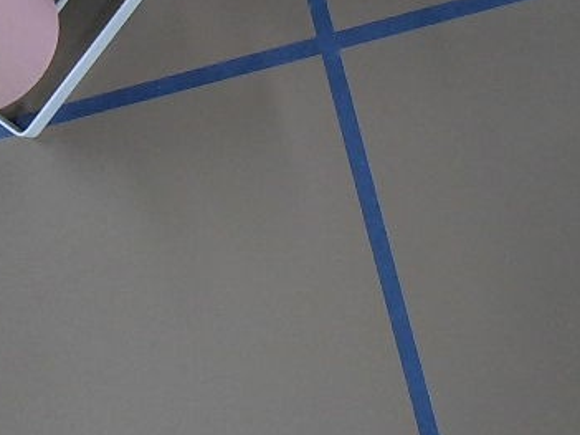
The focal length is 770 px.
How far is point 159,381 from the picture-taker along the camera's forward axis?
423 millimetres

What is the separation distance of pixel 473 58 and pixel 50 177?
0.783 ft

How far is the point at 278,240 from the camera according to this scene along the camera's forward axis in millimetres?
415

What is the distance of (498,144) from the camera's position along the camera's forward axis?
403 mm

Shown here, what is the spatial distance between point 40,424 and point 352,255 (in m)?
0.19

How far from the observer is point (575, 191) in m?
0.40

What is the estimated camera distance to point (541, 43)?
400mm

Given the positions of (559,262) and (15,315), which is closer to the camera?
(559,262)

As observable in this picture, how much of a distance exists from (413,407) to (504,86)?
0.580 feet

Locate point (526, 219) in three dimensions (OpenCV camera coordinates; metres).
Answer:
(0.125, 0.001, 0.402)

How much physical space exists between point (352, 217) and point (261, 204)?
0.162 ft

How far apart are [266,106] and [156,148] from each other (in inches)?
2.54

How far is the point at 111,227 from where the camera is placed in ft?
1.39

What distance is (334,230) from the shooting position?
412mm

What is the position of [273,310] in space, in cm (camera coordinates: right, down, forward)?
(-0.9, 5.0, 41.6)

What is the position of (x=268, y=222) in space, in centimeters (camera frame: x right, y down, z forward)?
(-1.2, 0.3, 41.6)

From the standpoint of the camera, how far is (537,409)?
40.3cm

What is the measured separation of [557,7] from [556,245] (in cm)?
12.6

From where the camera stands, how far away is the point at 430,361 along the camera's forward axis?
0.41 metres

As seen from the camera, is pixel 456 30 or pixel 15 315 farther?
pixel 15 315
